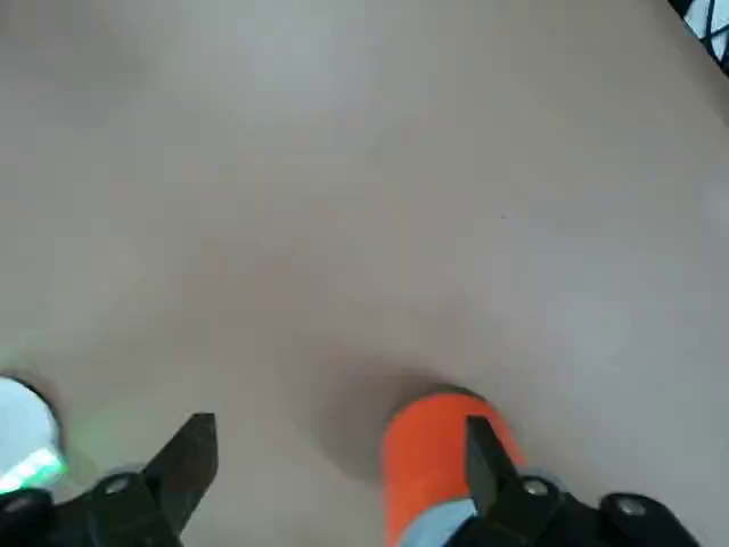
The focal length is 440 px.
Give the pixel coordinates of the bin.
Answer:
[440, 466]

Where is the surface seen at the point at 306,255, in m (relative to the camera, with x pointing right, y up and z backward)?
(-0.076, 0.031, -0.567)

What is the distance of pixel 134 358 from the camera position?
62.5cm

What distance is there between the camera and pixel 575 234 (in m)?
0.532

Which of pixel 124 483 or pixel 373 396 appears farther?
pixel 373 396

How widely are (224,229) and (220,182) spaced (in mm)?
59

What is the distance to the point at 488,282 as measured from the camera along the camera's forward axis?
553 millimetres

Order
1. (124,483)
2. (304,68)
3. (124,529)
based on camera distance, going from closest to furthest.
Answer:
(124,529)
(124,483)
(304,68)

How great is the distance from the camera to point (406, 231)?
54.9cm

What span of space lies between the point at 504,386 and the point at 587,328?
12.9cm

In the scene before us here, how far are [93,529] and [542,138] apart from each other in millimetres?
540

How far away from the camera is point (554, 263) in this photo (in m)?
0.543

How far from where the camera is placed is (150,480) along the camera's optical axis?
10.6 cm

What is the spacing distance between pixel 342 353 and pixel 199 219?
25.7 cm

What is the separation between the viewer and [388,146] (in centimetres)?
52.7

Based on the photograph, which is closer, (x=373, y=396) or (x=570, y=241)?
(x=570, y=241)

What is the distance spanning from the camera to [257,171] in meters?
0.550

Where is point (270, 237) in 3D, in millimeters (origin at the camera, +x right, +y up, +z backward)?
(-123, 54, -567)
